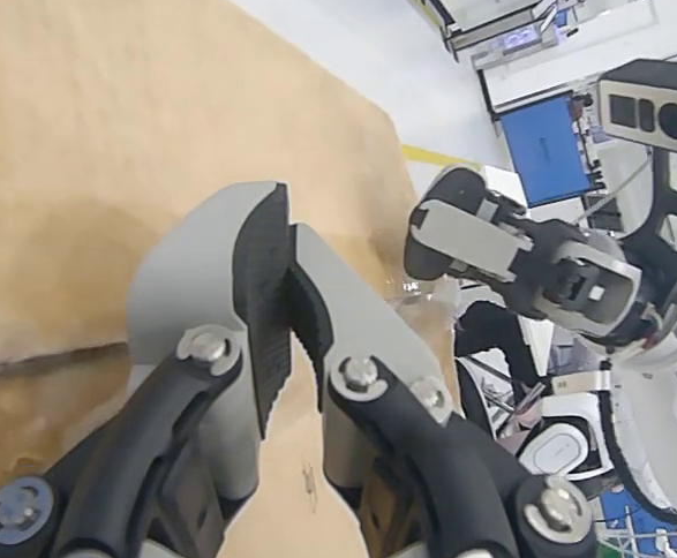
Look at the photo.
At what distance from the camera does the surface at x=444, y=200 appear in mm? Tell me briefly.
About 268 mm.
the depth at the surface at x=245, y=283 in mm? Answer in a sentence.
The depth is 103 mm.
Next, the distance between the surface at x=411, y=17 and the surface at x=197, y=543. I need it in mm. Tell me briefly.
Somewhere around 4791 mm.
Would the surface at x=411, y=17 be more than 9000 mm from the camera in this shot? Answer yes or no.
no
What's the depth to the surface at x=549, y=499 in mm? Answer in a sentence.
The depth is 78 mm.
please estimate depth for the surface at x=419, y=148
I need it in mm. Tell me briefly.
About 3794 mm from the camera.
